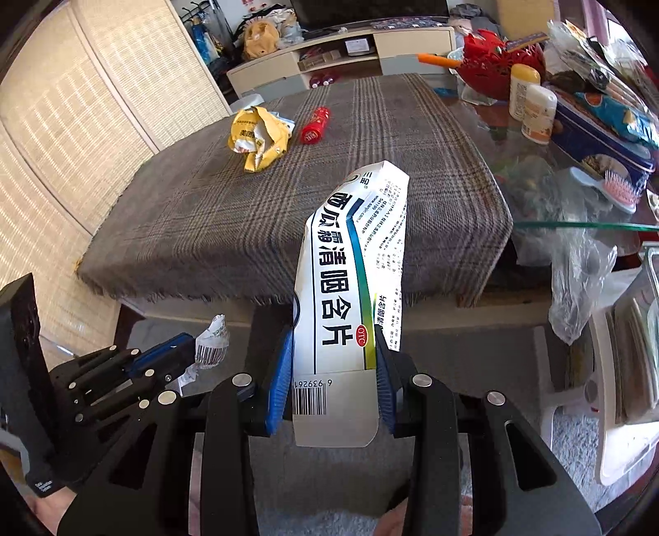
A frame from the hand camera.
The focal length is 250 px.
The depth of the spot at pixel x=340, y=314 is 11.2 centimeters.
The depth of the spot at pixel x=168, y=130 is 86.9 centimeters.
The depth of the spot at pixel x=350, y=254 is 12.7 centimeters.
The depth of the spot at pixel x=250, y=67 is 119.8 centimeters.
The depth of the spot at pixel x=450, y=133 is 28.4 centimeters.
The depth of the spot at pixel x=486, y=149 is 36.4 centimeters.
